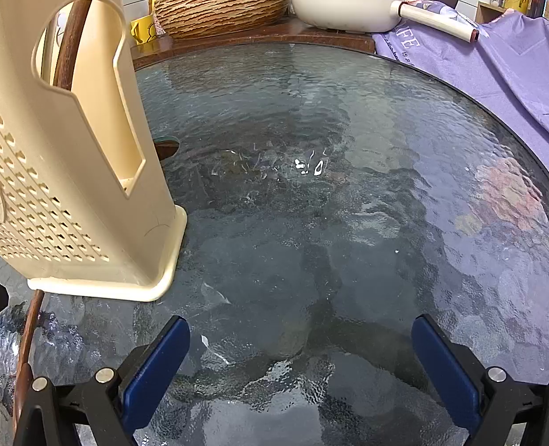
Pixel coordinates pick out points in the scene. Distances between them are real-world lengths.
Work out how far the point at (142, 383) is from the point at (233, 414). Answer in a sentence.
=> The distance separating the point at (142, 383) and the point at (233, 414) is roughly 4.7 centimeters.
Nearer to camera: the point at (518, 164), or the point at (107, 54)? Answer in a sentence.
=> In this photo, of the point at (518, 164) and the point at (107, 54), the one closer to the camera is the point at (107, 54).
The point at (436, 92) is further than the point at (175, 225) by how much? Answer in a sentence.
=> Measured from the camera, the point at (436, 92) sits behind the point at (175, 225) by 13.3 centimeters.
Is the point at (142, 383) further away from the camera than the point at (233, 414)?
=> no
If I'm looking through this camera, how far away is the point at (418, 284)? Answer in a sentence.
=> The camera's distance to the point at (418, 284) comes out to 12.3 centimeters.
